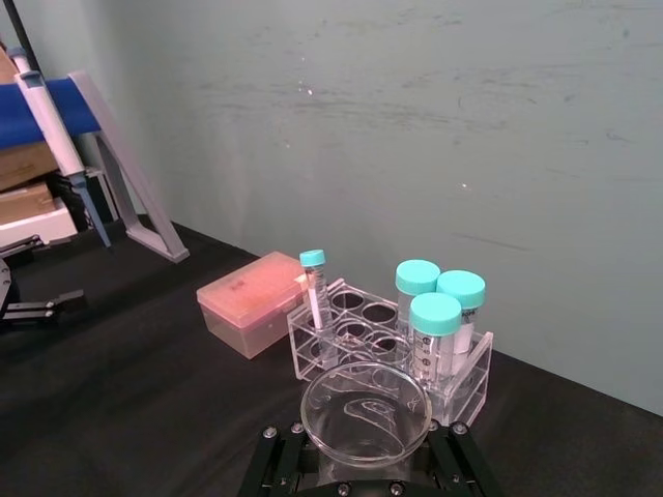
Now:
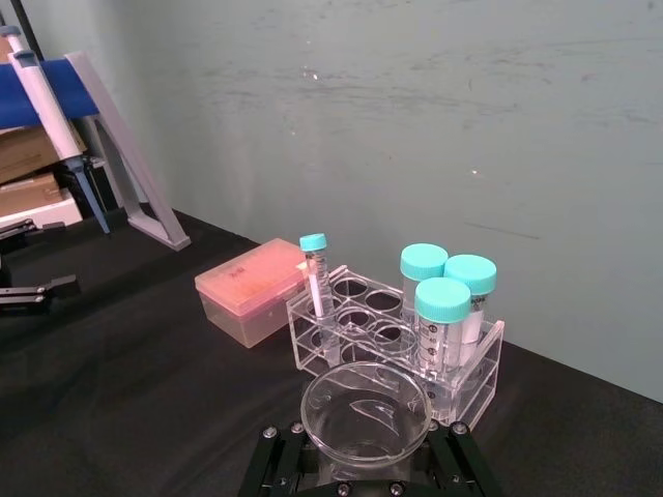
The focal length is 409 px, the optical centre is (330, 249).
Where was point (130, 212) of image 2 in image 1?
[128, 225]
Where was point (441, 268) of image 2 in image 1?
[434, 284]
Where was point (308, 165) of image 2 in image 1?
[302, 177]
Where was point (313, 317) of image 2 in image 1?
[312, 329]
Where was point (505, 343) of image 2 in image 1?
[494, 352]
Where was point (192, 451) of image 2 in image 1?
[197, 460]
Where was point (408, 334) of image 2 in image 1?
[403, 345]
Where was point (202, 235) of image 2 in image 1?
[200, 247]
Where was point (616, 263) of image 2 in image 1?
[600, 273]
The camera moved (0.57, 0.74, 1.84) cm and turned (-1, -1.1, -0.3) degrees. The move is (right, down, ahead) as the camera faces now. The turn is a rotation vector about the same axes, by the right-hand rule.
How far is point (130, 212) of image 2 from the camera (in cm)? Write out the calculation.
In image 1: (128, 225)
Lens distortion: small
Corrected for the turn = (128, 225) rotated by (1, 1.1, 0.3) degrees = (138, 217)
Disparity in x = 138 - 130 = 8 px, too small to triangulate
Depth by eye: about 71.2 cm
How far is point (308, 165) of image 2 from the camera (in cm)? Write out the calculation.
In image 1: (302, 177)
Lens distortion: small
Corrected for the turn = (302, 177) rotated by (1, 1.1, 0.3) degrees = (310, 170)
Disparity in y = 170 - 165 = 5 px, too small to triangulate
Depth by eye: about 87.7 cm
